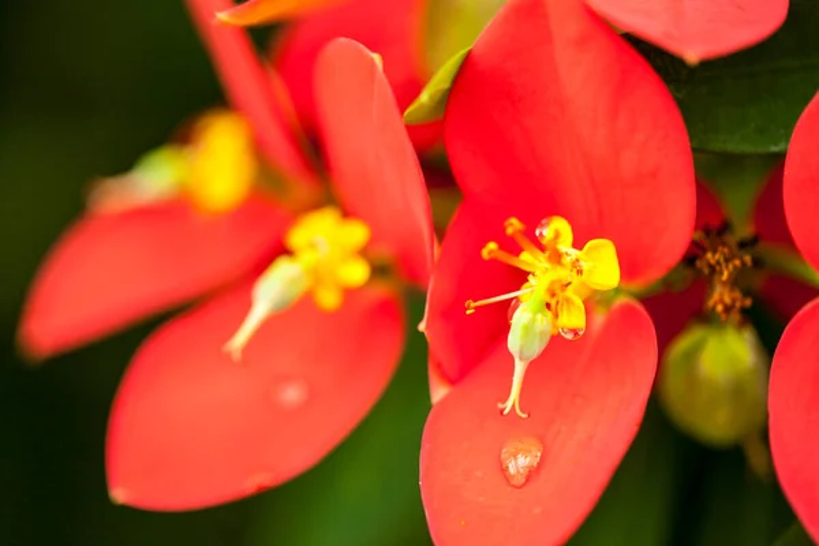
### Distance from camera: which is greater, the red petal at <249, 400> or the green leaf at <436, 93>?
the red petal

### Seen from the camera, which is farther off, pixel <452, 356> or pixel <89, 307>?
pixel <89, 307>

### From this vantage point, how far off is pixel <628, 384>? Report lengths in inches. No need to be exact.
around 3 in

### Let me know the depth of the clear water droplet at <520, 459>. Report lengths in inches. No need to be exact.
around 4 in

